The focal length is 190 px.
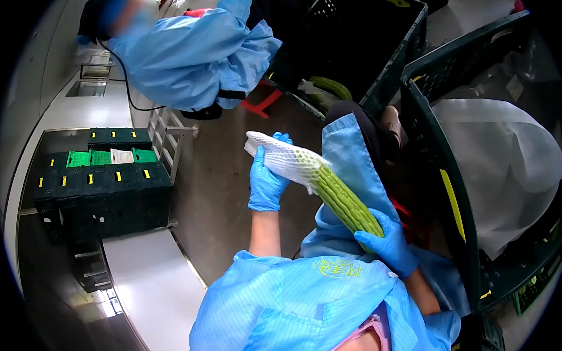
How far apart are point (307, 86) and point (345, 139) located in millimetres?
563

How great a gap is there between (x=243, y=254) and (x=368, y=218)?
0.911ft

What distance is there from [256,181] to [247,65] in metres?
0.449

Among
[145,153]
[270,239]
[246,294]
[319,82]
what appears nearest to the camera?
[246,294]

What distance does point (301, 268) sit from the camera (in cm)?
24.7

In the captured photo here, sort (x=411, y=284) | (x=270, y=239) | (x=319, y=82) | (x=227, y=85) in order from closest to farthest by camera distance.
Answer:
(x=411, y=284) < (x=270, y=239) < (x=227, y=85) < (x=319, y=82)

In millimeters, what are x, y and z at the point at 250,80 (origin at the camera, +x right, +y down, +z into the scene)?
(-117, -358, 655)

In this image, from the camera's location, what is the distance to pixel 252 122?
1.136 metres

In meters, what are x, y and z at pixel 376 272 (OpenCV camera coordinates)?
(0.148, 0.154, 0.245)

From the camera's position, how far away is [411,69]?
0.166m

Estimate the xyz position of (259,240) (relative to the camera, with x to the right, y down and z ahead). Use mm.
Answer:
(-48, 141, 396)

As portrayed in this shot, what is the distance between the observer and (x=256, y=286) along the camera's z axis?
205 mm

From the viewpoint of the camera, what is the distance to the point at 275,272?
0.224 metres

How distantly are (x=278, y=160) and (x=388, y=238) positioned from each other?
0.272m

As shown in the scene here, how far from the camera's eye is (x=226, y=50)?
503 mm

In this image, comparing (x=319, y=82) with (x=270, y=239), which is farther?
(x=319, y=82)

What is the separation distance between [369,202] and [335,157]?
0.376 ft

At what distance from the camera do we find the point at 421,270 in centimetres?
27.4

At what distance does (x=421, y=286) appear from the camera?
0.831 feet

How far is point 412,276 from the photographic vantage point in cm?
26.5

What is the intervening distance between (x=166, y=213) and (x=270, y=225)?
182.5 centimetres

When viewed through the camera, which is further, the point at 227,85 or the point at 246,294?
the point at 227,85

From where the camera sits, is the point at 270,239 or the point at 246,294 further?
the point at 270,239
